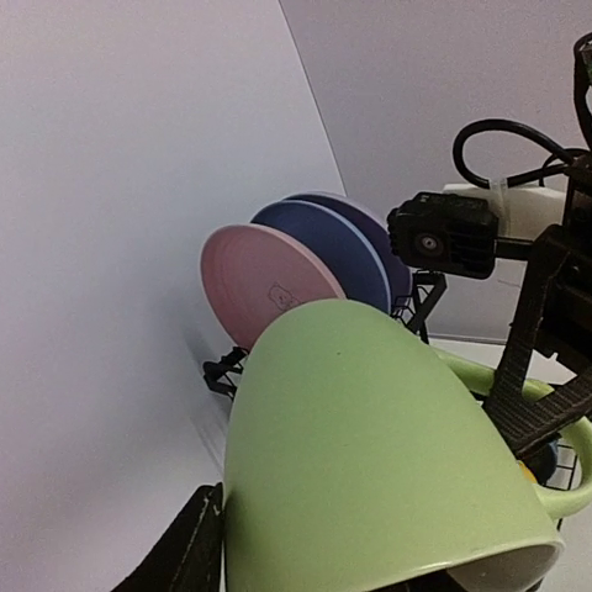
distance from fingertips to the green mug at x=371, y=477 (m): 0.030
